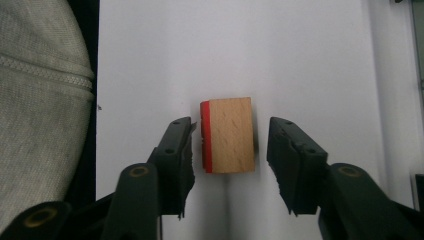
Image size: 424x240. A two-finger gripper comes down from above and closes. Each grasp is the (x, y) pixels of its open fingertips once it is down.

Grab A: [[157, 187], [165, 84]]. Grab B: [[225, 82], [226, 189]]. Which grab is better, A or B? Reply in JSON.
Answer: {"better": "B", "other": "misses"}

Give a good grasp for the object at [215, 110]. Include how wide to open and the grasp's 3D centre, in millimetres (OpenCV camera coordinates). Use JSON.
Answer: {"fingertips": [[181, 138], [270, 132]], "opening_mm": 47, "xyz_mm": [7, 8, 116]}

